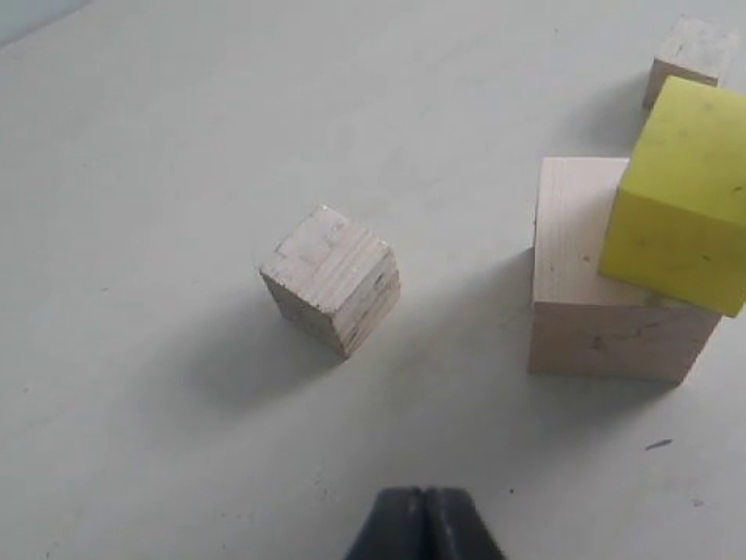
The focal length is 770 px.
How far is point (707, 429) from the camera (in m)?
0.383
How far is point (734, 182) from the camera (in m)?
0.279
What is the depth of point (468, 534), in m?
0.100
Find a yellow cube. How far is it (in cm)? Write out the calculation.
Pixel: (712, 180)
Edges: (673, 295), (742, 94)
Size in pixels = √((742 − 673)² + (295 − 94)²) = 213 px
Physical size ≈ 8.1 cm
Distance = focal length × physical size ÷ size in pixels = 770 × 8.1 ÷ 213 = 29.3 cm
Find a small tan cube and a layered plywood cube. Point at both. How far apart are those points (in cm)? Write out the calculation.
Small tan cube: at (698, 50), depth ≈ 43.9 cm
Layered plywood cube: at (333, 282), depth ≈ 38.1 cm
Difference in the image plane ≈ 24.1 cm
Depth difference = 43.9 − 38.1 = 5.8 cm
Straight-line distance = √(difference in the image plane² + depth difference²) = √(24.1² + 5.8²) = 24.8 cm
